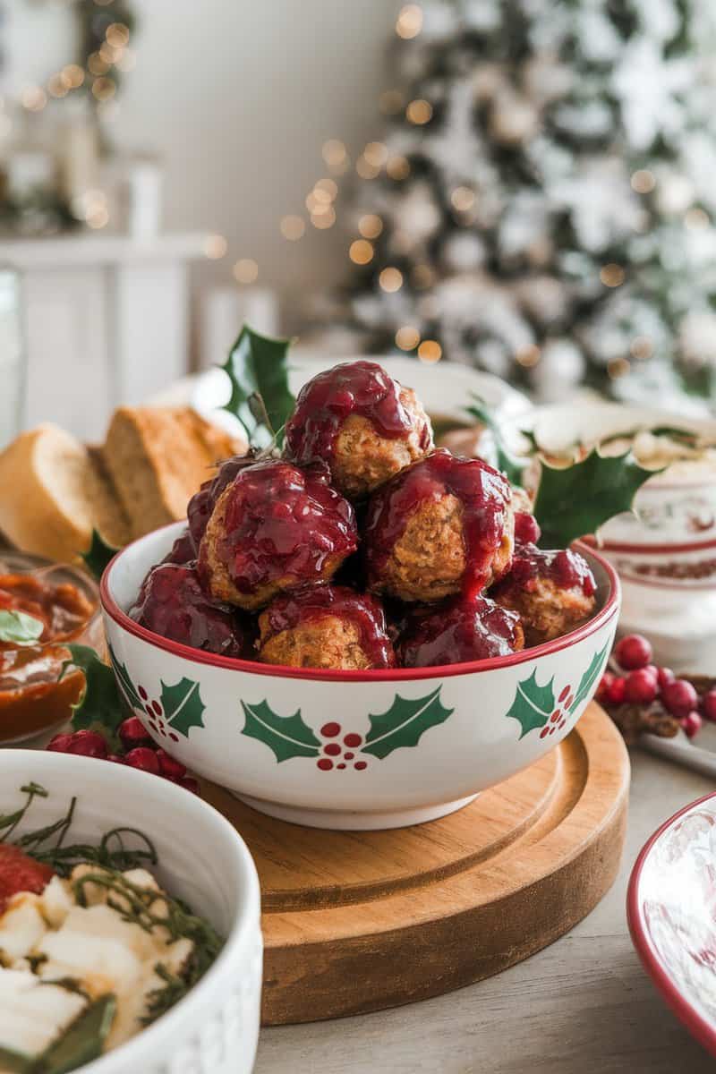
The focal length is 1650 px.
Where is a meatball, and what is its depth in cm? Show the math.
Position in the image: (439, 530)
Edge pixels: (368, 583), (506, 479)
Apparent size = √((506 − 368)² + (583 − 479)²) = 173 px
Real size ≈ 4.9 cm
Distance = focal length × real size ÷ apparent size = 1650 × 4.9 ÷ 173 = 46.7 cm
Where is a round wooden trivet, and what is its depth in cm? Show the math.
Position in the image: (437, 884)
Edge pixels: (267, 955), (624, 806)
Apparent size = √((624 − 267)² + (955 − 806)²) = 387 px
Real size ≈ 11.5 cm
Distance = focal length × real size ÷ apparent size = 1650 × 11.5 ÷ 387 = 49.0 cm
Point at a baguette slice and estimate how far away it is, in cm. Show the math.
Position in the image: (161, 461)
Edge pixels: (123, 505), (202, 418)
Apparent size = √((202 − 123)² + (505 − 418)²) = 118 px
Real size ≈ 5.3 cm
Distance = focal length × real size ÷ apparent size = 1650 × 5.3 ÷ 118 = 74.1 cm
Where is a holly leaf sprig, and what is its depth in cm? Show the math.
Position in the image: (259, 387)
Edge pixels: (252, 328), (265, 447)
Apparent size = √((265 − 252)² + (447 − 328)²) = 120 px
Real size ≈ 4.2 cm
Distance = focal length × real size ÷ apparent size = 1650 × 4.2 ÷ 120 = 57.8 cm
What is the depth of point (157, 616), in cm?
48.2
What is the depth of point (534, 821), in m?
0.52
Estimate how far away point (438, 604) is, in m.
0.48
